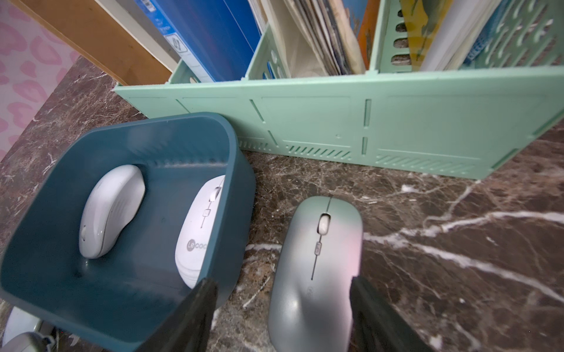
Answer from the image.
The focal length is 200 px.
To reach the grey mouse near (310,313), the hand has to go right.
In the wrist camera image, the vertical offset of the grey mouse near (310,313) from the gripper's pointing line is forty-four millimetres down.
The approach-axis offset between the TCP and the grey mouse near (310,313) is sixteen millimetres.
